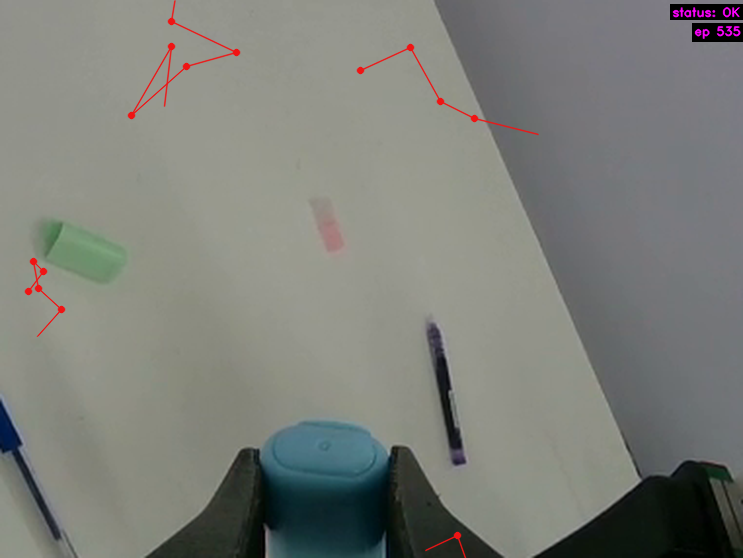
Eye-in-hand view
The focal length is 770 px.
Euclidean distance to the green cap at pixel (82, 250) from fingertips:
12.3 inches
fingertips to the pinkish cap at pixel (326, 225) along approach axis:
14.6 inches
